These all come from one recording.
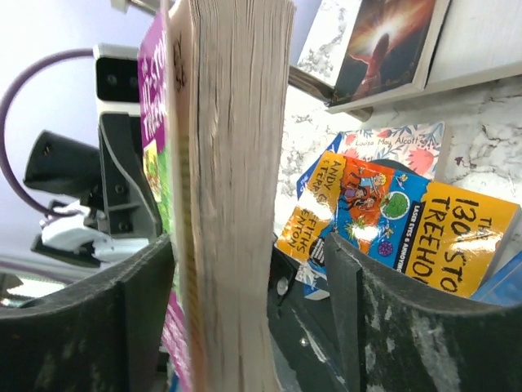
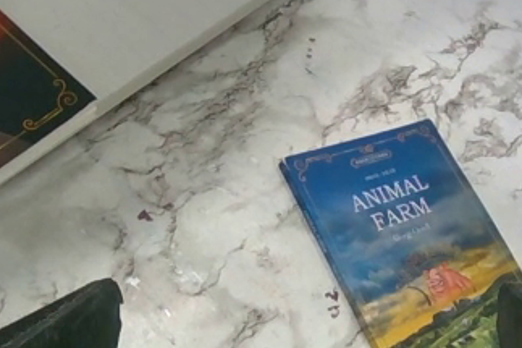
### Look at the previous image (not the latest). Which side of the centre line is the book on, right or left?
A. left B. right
B.

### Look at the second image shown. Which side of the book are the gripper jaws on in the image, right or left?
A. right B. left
B.

